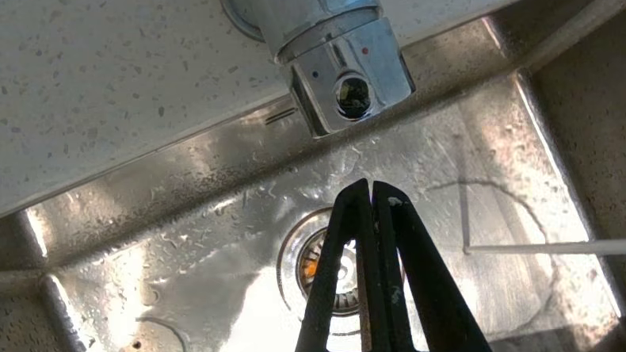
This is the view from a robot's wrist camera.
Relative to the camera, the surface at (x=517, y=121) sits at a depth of 0.427 m.
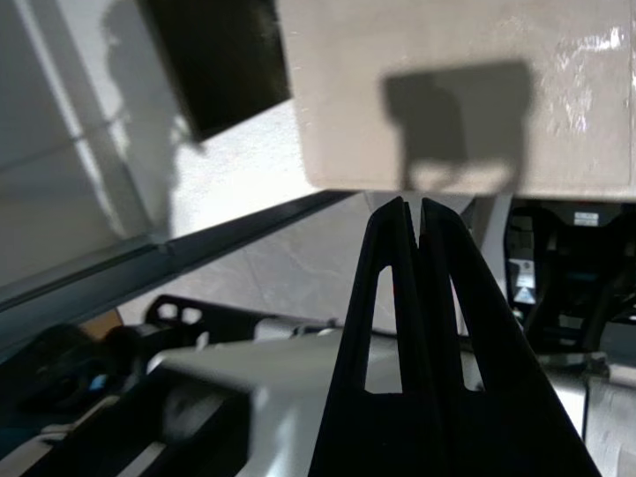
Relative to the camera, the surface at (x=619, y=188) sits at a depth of 0.418 m.
